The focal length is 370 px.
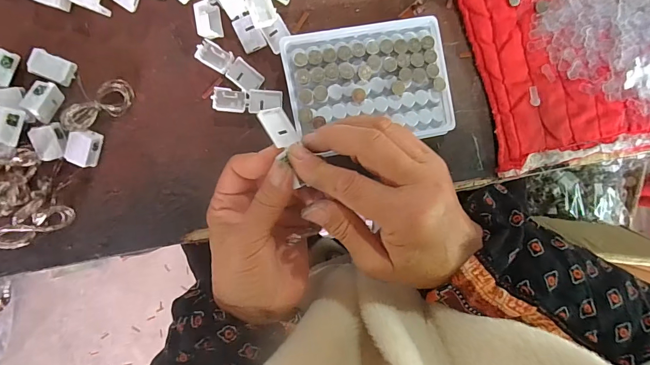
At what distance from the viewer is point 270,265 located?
24.6cm

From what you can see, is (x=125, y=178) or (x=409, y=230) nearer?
(x=409, y=230)

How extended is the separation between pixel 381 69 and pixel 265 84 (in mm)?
97

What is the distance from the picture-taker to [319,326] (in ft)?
0.812

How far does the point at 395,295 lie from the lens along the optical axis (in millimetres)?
287

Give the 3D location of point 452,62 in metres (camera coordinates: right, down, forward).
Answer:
(0.117, -0.110, 0.337)

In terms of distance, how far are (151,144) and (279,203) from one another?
0.467 feet

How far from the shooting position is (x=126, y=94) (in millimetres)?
304

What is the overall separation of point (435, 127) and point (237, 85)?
168 mm

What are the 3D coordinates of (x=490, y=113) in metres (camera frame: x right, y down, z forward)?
(0.151, -0.063, 0.334)

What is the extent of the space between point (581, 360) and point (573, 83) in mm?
253

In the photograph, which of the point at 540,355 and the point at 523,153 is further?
the point at 523,153

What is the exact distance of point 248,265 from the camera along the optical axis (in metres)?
0.239

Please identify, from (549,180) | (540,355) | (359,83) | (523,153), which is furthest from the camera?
(549,180)

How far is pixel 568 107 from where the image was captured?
338 mm

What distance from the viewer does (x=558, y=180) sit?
76.0 cm

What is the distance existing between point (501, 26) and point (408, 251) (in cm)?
23.8

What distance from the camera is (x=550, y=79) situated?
1.102 ft

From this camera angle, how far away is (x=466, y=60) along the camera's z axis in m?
0.335

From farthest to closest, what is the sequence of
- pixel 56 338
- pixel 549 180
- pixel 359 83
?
pixel 56 338
pixel 549 180
pixel 359 83

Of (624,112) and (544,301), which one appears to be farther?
(624,112)

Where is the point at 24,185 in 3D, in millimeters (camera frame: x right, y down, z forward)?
(-226, 2, 290)

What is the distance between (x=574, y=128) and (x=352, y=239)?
0.258 m
